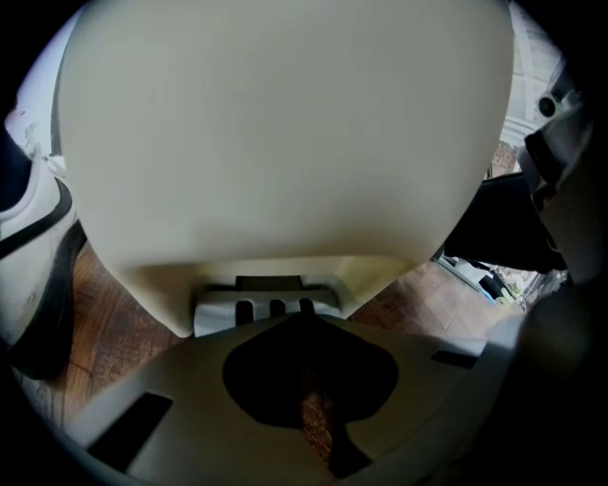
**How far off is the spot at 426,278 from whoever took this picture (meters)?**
0.30 meters

